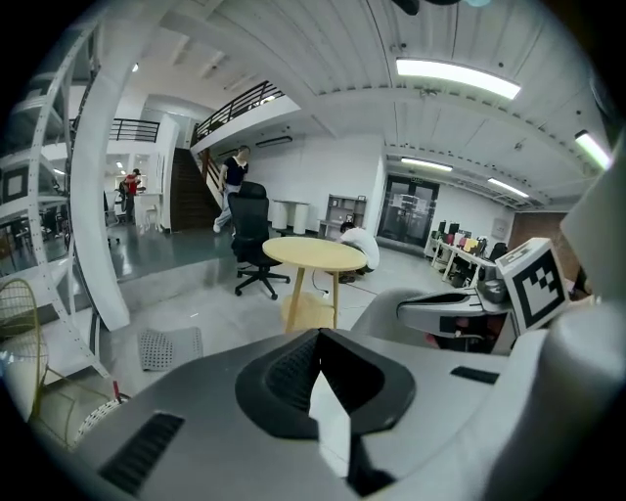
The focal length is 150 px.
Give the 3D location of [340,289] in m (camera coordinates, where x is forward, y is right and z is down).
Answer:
(1.847, 0.319, 0.444)

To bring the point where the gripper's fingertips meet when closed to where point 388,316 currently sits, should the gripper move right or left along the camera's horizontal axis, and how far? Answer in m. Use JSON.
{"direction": "right", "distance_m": 0.174}

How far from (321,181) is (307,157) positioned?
2.619 ft

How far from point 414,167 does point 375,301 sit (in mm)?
4918

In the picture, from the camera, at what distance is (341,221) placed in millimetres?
3298

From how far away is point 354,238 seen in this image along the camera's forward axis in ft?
6.722

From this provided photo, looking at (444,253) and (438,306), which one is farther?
(444,253)

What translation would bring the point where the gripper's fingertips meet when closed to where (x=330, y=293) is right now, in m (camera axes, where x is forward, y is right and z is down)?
(1.608, 0.161, 0.405)

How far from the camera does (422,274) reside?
9.179 feet

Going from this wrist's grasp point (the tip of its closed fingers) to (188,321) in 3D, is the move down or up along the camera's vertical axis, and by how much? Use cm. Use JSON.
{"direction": "down", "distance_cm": 48.8}

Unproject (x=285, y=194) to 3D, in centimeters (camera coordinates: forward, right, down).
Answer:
(384.2, -84.4, -165.7)

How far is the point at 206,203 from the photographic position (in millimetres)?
3250

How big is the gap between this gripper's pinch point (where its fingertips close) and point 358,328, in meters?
0.293

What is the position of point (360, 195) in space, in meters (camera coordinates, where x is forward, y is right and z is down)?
(2.985, 0.958, -1.279)

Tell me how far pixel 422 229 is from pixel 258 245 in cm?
522.6

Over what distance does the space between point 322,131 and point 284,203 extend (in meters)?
2.025

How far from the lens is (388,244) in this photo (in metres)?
5.026

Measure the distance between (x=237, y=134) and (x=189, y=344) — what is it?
4.469 meters

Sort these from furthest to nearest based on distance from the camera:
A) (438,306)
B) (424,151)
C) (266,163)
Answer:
(266,163) → (424,151) → (438,306)

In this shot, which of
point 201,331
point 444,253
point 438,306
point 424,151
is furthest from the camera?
point 444,253

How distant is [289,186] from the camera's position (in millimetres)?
3740

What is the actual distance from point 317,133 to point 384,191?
303.8 cm

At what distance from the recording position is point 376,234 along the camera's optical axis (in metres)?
5.238

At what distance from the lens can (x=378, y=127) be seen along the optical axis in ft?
7.673

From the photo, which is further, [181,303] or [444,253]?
[444,253]

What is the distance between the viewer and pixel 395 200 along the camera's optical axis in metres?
4.701

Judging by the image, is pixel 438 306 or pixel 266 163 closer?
pixel 438 306
